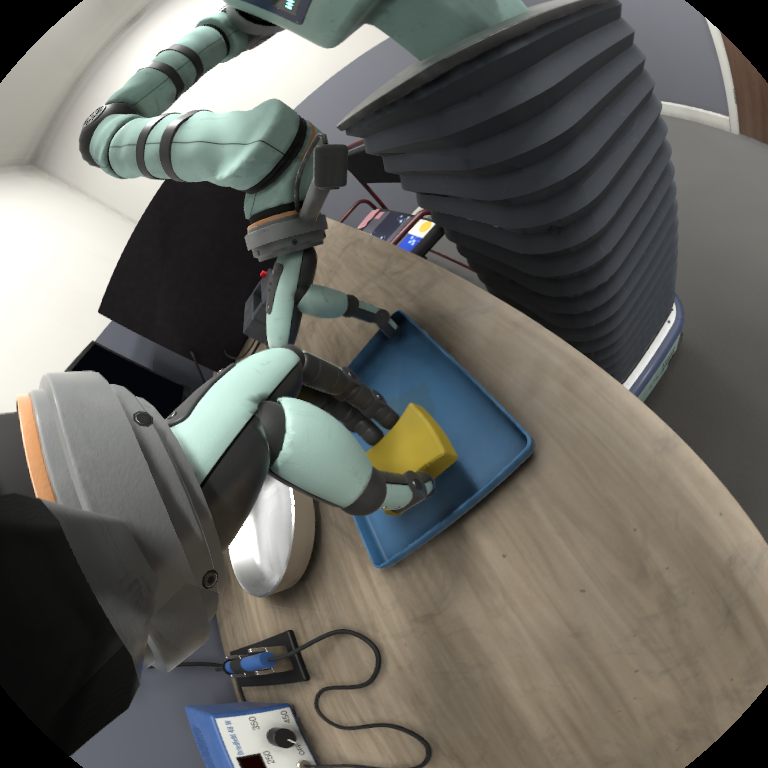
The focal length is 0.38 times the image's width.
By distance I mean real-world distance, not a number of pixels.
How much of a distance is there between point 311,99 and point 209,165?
1.69 metres

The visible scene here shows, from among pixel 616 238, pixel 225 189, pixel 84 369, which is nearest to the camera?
pixel 616 238

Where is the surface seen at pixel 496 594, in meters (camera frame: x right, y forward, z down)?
(0.061, 0.123, 0.115)

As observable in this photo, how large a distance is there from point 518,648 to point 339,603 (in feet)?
0.47

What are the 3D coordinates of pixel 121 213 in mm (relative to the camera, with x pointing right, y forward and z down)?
(-1470, 972, -955)

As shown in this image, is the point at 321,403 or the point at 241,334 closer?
the point at 321,403

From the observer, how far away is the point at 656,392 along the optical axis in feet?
1.94

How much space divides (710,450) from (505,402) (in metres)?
0.85

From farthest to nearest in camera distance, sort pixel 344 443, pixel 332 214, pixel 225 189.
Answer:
pixel 332 214 → pixel 225 189 → pixel 344 443

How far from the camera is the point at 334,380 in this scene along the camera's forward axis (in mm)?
137

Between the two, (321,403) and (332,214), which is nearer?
(321,403)

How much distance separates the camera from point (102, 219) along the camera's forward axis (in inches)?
31.64

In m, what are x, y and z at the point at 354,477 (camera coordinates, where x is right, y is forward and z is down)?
(-0.009, 0.085, 0.028)

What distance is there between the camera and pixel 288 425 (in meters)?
0.07

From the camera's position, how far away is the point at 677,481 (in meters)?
0.08

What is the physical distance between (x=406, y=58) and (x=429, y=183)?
1889 millimetres

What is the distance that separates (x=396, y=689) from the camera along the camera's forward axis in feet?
0.40

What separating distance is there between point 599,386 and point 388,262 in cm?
27.1

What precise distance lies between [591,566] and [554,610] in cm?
2.9

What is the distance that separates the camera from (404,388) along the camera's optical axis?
0.754 ft

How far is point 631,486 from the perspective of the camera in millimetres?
101

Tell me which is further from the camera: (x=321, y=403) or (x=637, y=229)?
(x=637, y=229)

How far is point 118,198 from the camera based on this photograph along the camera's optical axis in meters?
0.91
